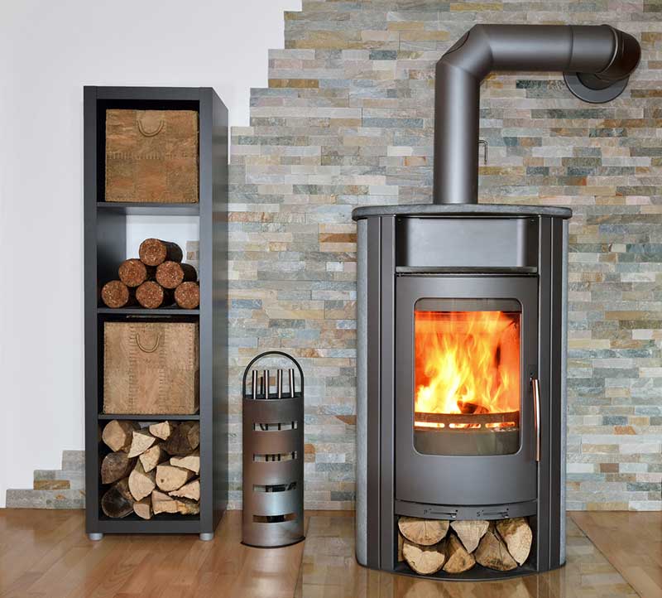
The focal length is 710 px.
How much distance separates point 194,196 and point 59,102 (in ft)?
2.64

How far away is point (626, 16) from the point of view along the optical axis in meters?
2.95

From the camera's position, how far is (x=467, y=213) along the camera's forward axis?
2291 mm

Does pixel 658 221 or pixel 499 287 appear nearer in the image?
pixel 499 287

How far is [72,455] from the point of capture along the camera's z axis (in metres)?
2.97

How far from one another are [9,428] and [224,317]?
1017 mm

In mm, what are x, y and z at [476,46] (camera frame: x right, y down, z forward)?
(541, -939, 2662)

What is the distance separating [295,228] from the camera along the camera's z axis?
2.98 meters

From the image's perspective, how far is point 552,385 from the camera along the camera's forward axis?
237cm

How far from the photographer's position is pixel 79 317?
295 centimetres

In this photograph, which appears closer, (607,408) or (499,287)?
(499,287)

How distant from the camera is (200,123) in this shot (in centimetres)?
261

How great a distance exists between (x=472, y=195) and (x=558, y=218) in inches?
14.4

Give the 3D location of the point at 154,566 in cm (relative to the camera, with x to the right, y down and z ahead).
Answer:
(-59, 89, 238)

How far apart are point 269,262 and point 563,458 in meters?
1.37

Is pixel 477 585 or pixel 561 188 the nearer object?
pixel 477 585

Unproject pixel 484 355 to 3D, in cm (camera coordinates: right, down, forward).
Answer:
(51, 19, 238)

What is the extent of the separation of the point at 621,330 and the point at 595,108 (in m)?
0.93

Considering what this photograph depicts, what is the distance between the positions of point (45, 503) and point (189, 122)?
1.67 meters

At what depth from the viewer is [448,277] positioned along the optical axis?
2.31 metres

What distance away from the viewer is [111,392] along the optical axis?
2.65m
